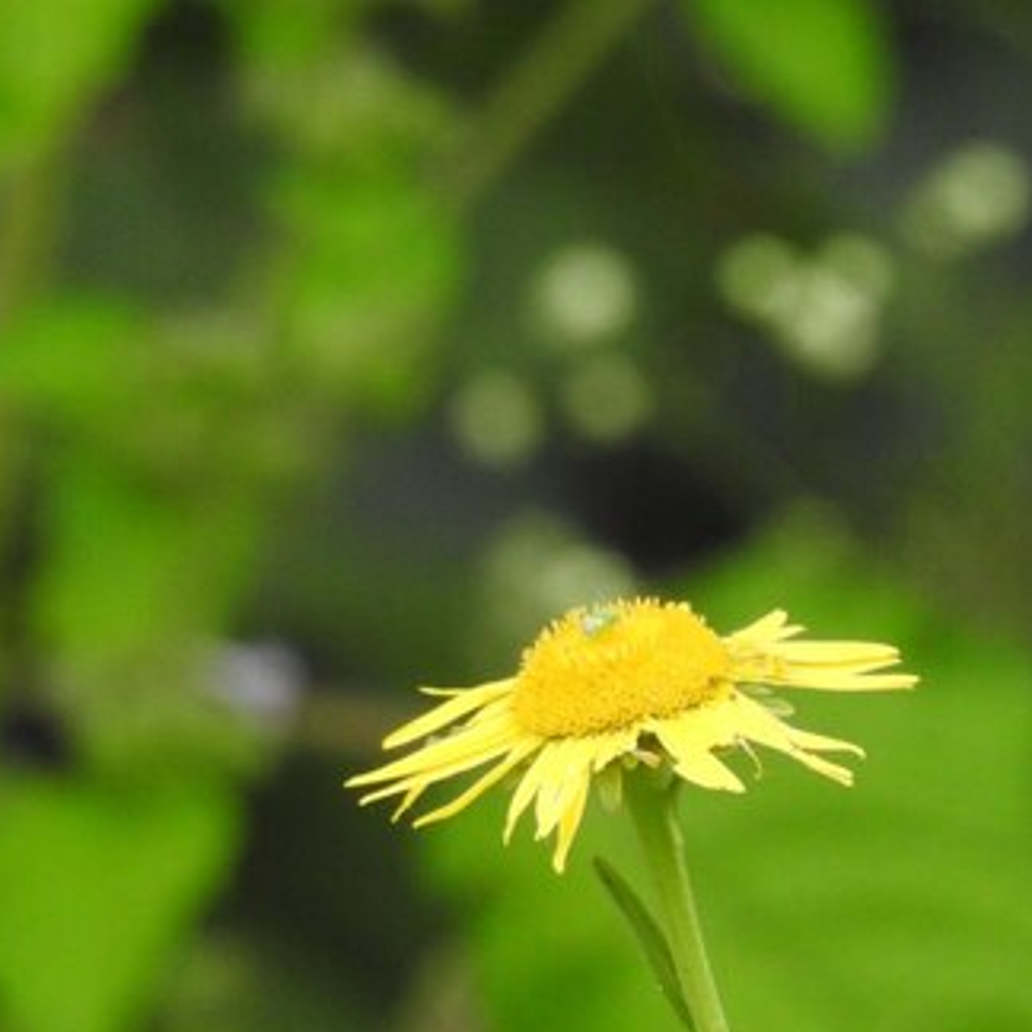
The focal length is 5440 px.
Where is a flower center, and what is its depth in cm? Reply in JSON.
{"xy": [619, 670], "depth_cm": 31.2}
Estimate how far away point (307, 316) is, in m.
0.588
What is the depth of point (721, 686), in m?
0.313
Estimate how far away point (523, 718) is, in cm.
31.2
